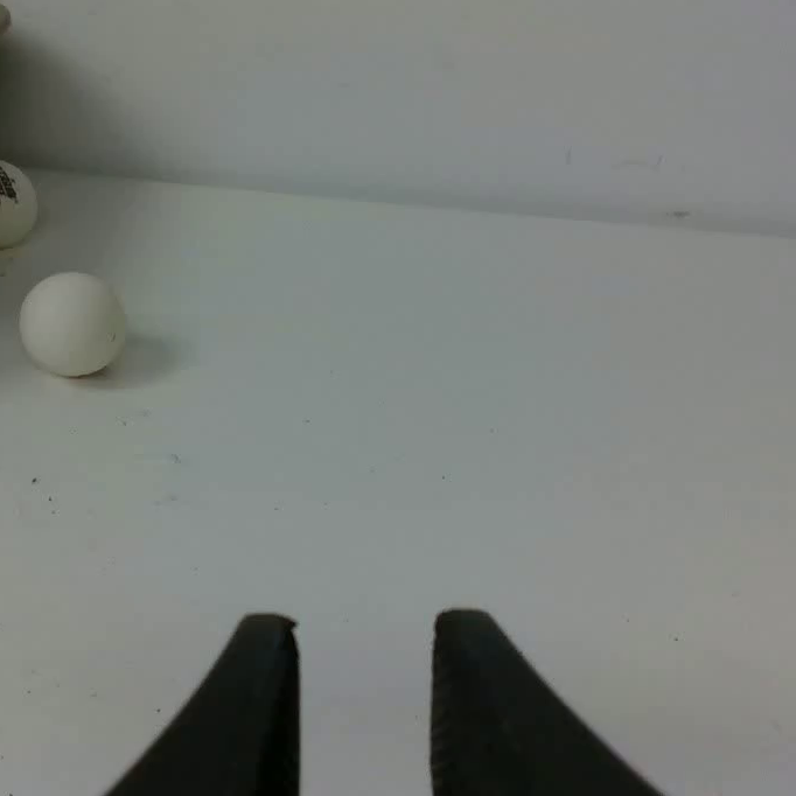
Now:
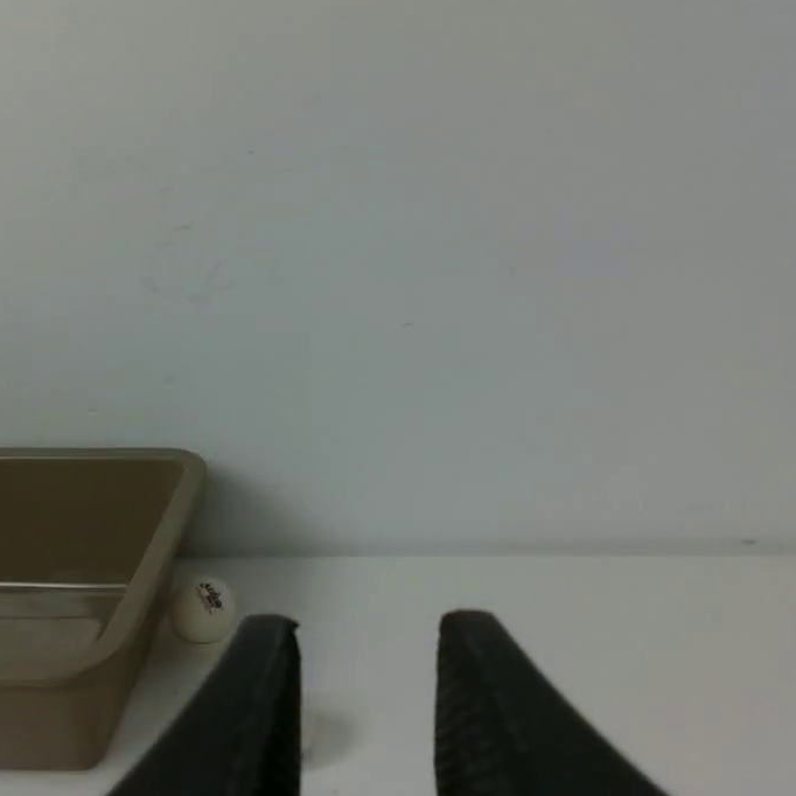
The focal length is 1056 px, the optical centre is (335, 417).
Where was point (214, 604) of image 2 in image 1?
[5, 191]
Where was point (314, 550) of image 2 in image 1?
[148, 171]
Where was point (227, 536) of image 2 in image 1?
[34, 138]
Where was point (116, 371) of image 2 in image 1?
out of view
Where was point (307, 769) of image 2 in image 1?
[108, 388]
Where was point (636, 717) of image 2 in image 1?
[531, 365]
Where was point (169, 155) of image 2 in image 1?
out of view
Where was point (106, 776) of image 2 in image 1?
out of view
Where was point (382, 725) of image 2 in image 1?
[213, 351]
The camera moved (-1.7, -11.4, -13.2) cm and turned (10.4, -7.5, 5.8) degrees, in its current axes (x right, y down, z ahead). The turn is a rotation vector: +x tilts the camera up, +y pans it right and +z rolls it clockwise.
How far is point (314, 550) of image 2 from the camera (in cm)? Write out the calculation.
Match in image 1: (148, 171)
Lens distortion: small
Corrected for the turn = (148, 171) rotated by (-10.4, 7.5, -5.8) degrees = (278, 381)
Parallax in y = 381 - 550 = -169 px
Pixels from centre = 381 - 417 = -36 px
Depth = (focal length * move down - pixels from centre * move ahead) / parallax = (1056 * (-11.4) - (-36) * (-13.2)) / (-169) = (-12038.4 - 475.2) / (-169) = -12513.6 / (-169) = 74.0 cm
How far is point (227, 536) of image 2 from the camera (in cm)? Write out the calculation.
Match in image 1: (34, 138)
Lens distortion: small
Corrected for the turn = (34, 138) rotated by (-10.4, 7.5, -5.8) degrees = (170, 364)
Parallax in y = 364 - 536 = -172 px
Pixels from centre = 364 - 417 = -53 px
Depth = (focal length * move down - pixels from centre * move ahead) / parallax = (1056 * (-11.4) - (-53) * (-13.2)) / (-172) = (-12038.4 - 699.6) / (-172) = -12738 / (-172) = 74.1 cm
